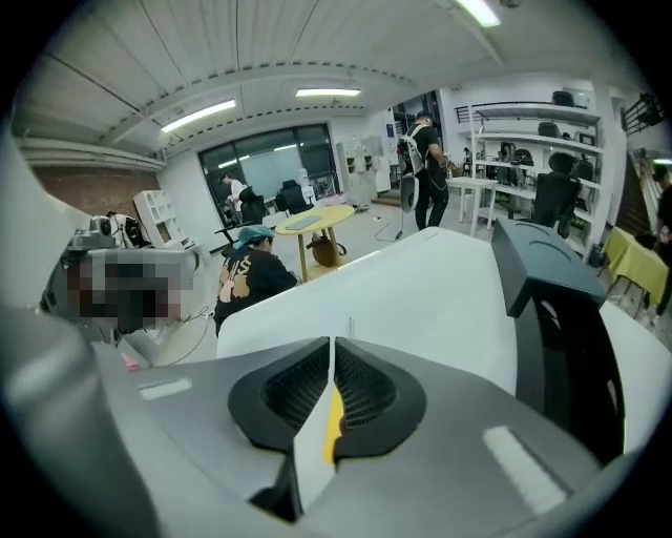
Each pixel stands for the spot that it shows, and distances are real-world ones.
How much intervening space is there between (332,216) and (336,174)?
417.6 cm

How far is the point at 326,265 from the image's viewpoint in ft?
4.418

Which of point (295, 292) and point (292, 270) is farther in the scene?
point (292, 270)

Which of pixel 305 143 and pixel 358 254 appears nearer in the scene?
pixel 358 254

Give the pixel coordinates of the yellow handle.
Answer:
[333,417]

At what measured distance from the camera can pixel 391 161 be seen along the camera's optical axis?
464.4 centimetres

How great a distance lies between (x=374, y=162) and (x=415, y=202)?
333.5cm

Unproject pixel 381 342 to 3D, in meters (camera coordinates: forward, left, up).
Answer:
(0.187, -0.061, -0.102)

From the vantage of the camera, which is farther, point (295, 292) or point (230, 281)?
point (230, 281)

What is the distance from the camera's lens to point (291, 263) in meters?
2.258

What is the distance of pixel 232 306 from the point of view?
0.708 metres

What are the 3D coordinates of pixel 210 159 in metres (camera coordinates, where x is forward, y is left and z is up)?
(3.074, 3.238, 2.720)

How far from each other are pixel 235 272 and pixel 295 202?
328.5 cm

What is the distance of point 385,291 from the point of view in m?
0.259

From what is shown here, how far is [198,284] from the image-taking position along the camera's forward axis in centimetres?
245.7

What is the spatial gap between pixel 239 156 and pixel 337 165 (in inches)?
108.33

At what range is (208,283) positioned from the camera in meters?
2.407

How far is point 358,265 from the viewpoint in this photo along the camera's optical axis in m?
0.340
